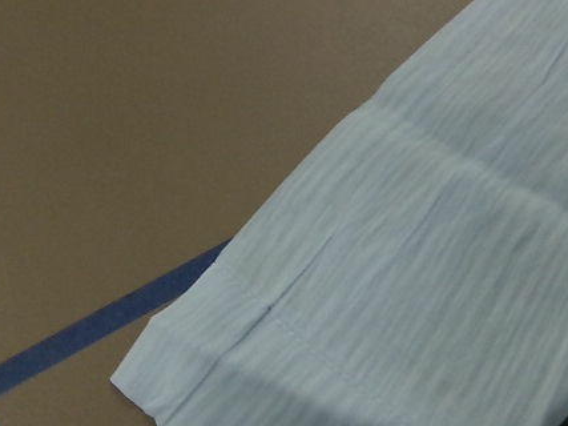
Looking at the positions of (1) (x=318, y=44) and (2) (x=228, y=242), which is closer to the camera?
(2) (x=228, y=242)

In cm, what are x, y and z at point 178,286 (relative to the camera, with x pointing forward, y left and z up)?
(20.5, 3.4, -2.4)

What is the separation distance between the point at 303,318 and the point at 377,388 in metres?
0.03

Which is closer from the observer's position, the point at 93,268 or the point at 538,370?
the point at 538,370

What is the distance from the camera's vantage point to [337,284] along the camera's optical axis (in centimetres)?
19.6

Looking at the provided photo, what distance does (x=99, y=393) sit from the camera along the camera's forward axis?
189 mm

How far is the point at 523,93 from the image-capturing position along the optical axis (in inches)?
9.01

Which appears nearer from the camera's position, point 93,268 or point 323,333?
point 323,333

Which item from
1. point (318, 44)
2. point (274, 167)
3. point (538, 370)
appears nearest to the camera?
point (538, 370)

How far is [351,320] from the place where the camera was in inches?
7.43

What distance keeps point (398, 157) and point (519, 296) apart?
0.07m

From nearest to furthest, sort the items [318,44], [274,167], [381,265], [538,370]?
[538,370]
[381,265]
[274,167]
[318,44]

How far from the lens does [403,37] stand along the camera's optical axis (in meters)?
0.25

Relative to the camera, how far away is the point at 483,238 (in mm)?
198

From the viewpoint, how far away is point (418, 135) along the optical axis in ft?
0.74

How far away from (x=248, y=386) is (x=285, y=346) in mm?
16

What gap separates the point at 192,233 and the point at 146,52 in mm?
94

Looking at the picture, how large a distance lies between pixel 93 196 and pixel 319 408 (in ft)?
0.37

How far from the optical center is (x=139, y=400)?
0.18 metres

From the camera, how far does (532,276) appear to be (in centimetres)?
18.9

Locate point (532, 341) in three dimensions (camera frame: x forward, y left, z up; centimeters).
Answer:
(17.7, -7.3, -3.8)

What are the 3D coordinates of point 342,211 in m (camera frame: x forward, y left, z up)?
(0.211, -0.020, 0.001)

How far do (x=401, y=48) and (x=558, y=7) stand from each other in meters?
0.07
